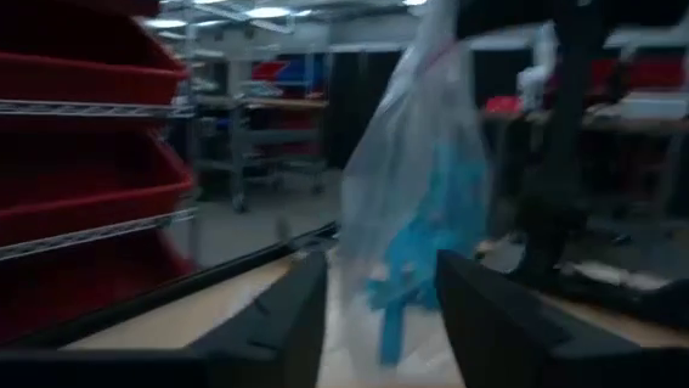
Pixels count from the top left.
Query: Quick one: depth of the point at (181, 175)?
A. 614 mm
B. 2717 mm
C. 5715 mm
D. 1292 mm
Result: D.
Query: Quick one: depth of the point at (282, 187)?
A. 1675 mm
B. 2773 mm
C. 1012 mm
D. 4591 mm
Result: D.
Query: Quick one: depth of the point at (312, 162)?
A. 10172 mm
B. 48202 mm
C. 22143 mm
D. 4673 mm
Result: D.
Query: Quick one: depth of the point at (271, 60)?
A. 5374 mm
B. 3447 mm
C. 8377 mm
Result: A.
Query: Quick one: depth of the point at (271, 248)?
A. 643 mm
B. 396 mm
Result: A.
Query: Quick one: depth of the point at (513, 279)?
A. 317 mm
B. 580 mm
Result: B.
